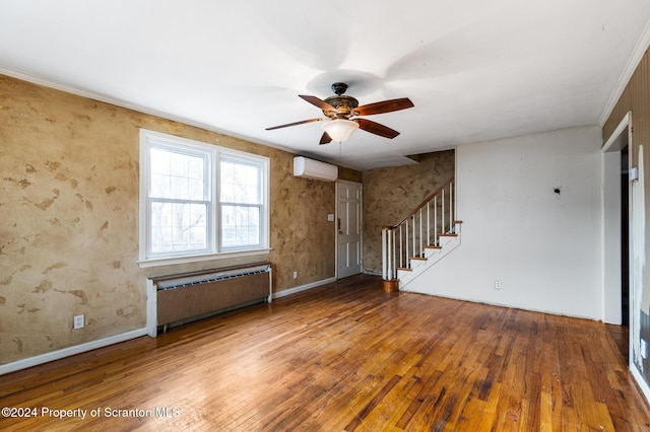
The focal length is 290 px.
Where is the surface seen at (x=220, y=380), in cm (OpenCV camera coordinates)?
(-84, 133, 235)

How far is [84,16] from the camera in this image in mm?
1761

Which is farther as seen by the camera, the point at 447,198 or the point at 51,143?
the point at 447,198

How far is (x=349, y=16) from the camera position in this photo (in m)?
1.75

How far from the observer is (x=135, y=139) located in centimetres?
324

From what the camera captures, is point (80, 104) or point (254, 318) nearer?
point (80, 104)

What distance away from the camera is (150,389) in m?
2.22

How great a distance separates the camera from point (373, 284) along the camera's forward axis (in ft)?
19.3

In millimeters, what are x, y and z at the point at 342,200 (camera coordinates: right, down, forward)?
(393, -348, 6461)

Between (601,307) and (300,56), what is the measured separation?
467 centimetres

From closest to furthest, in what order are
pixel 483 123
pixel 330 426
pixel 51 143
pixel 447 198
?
pixel 330 426 → pixel 51 143 → pixel 483 123 → pixel 447 198

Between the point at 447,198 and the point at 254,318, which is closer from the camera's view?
the point at 254,318

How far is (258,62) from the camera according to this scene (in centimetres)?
228

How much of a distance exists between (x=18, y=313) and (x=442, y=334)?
4.06 m

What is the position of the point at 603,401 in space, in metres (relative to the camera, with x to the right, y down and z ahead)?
(1.98, 1.32, 2.08)

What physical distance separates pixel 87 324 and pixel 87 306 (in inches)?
6.7

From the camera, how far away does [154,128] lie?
3.40m

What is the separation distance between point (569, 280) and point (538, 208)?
103cm

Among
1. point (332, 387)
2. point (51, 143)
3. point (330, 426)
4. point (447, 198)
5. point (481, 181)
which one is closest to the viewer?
point (330, 426)

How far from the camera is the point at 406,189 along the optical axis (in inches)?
254

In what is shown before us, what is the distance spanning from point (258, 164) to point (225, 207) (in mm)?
896

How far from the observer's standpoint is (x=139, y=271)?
3271 millimetres

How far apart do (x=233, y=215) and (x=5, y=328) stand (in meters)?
2.47
